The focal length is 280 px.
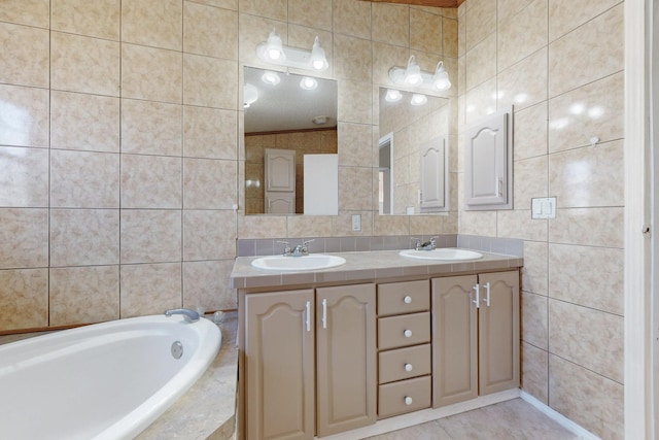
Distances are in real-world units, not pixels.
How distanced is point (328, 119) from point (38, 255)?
5.92 ft

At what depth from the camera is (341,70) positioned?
1.97 metres

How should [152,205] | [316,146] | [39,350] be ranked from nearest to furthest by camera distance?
[39,350] < [152,205] < [316,146]

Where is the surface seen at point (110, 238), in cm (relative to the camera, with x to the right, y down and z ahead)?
(-120, 10, 156)

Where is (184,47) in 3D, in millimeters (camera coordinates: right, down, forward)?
(-855, -1016, 1672)

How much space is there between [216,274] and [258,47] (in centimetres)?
144

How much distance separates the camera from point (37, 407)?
1.17 m

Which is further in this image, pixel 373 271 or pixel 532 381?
pixel 532 381

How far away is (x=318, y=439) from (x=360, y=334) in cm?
53

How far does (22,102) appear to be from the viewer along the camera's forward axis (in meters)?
1.43

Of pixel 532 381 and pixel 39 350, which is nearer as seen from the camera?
pixel 39 350

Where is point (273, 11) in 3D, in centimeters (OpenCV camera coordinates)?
(-36, -134, 183)

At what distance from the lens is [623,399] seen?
124 centimetres

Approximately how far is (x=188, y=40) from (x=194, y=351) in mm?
1734

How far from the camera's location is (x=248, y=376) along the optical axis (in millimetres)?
1193

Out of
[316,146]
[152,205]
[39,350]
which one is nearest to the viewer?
[39,350]

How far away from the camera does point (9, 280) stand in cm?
143

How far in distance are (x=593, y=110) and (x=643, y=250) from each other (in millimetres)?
673

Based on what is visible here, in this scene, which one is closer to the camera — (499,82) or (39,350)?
(39,350)

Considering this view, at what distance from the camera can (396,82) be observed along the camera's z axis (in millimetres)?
2094

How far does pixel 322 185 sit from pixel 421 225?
83cm

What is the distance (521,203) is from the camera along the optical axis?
171 cm

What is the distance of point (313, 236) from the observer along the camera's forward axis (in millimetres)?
1910
